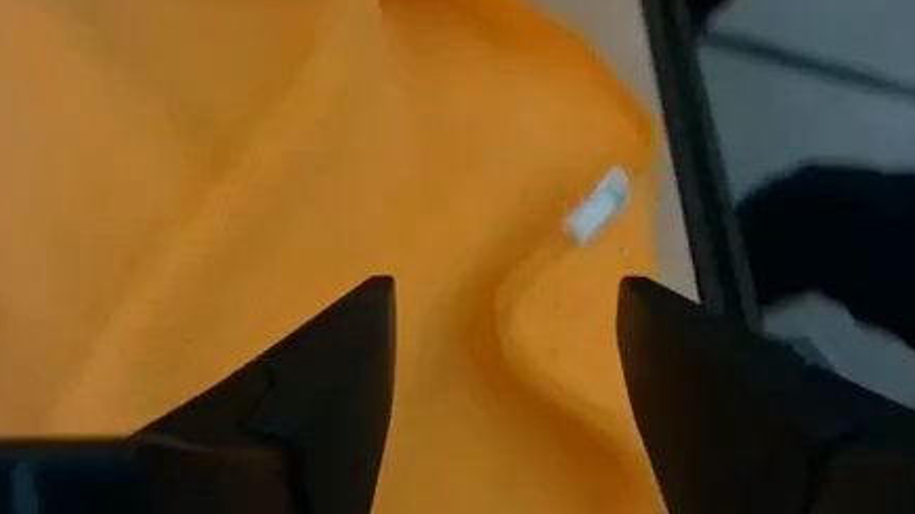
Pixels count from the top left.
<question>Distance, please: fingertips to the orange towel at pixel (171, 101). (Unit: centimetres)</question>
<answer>10.8 cm</answer>
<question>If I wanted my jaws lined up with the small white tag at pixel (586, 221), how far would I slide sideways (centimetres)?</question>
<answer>2.7 cm right</answer>
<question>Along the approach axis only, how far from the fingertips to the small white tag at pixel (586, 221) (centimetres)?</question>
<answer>8.3 cm</answer>
